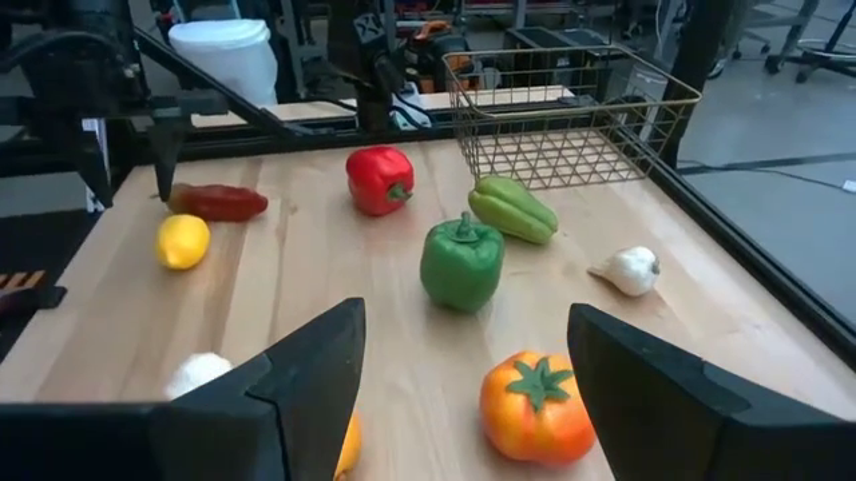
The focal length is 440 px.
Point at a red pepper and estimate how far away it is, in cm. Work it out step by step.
Location: (379, 167)
Edges: (376, 147), (386, 212)
Apparent size = sqrt((386 - 376)**2 + (212 - 147)**2) = 66 px
Real size ~ 7.7 cm
Distance = focal length * real size / apparent size = 440 * 7.7 / 66 = 51.3 cm
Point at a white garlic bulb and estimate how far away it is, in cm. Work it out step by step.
Location: (629, 269)
Edges: (615, 286), (639, 246)
Apparent size = sqrt((639 - 615)**2 + (286 - 246)**2) = 47 px
Real size ~ 4.5 cm
Distance = focal length * real size / apparent size = 440 * 4.5 / 47 = 42.1 cm
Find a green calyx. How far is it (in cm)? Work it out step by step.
Location: (539, 386)
Edges: (520, 374), (568, 399)
Apparent size = sqrt((568 - 520)**2 + (399 - 374)**2) = 54 px
Real size ~ 3.4 cm
Distance = focal length * real size / apparent size = 440 * 3.4 / 54 = 27.7 cm
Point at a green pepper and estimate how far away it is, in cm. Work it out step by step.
Location: (464, 245)
Edges: (450, 307), (472, 221)
Apparent size = sqrt((472 - 450)**2 + (307 - 221)**2) = 89 px
Real size ~ 8.1 cm
Distance = focal length * real size / apparent size = 440 * 8.1 / 89 = 40.0 cm
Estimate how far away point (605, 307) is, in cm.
42.2
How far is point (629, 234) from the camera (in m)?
0.51
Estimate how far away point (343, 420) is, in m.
0.09
